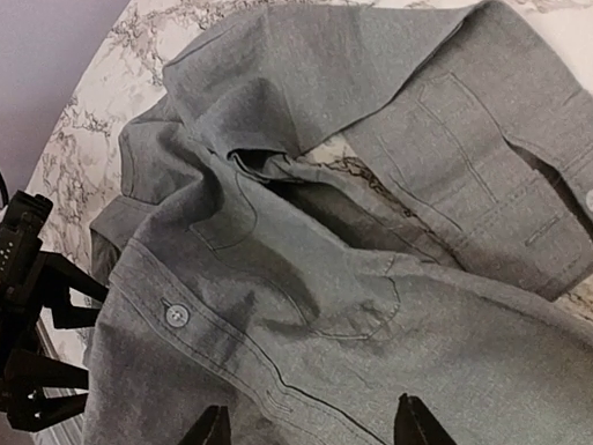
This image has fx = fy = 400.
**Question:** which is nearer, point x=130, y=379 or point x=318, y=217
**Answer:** point x=130, y=379

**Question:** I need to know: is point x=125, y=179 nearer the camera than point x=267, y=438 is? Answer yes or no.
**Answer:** No.

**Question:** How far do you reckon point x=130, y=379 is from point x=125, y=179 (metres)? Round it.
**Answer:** 0.22

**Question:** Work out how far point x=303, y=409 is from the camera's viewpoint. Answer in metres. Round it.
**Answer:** 0.20

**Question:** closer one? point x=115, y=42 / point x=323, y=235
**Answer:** point x=323, y=235

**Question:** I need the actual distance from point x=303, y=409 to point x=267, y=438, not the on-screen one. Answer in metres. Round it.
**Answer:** 0.03

